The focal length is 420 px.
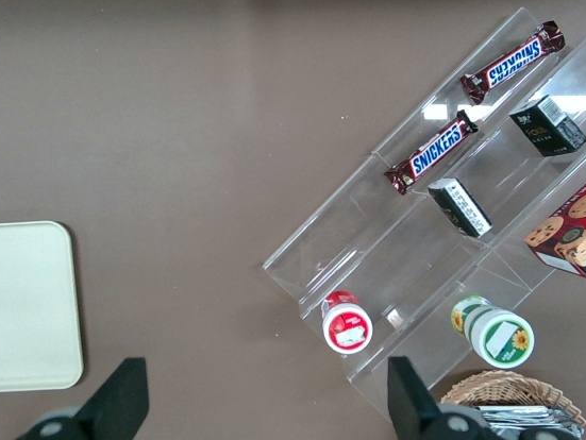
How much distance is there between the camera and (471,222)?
45.8 cm

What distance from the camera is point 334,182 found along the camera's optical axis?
618 millimetres

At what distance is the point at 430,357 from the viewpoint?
0.540m

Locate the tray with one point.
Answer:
(3, 304)

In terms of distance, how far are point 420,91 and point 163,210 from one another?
1.352 ft

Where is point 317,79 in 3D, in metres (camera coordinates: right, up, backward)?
(0.035, 0.203, -0.605)

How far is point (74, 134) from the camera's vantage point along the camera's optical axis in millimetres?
609

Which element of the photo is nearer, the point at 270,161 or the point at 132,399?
the point at 132,399

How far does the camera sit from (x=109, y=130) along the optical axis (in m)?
0.609

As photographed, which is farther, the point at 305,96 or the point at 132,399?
the point at 305,96

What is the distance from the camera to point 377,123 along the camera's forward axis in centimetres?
61.1

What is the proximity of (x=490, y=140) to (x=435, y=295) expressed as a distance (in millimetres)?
258

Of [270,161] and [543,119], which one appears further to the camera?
[270,161]

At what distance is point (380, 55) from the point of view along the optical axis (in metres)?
0.604

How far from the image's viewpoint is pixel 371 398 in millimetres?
536

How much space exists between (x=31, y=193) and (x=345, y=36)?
0.503m

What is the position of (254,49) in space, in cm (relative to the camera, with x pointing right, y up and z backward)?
(-5.4, 24.3, -59.9)

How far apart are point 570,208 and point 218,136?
0.447 metres

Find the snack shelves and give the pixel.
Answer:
(449, 219)
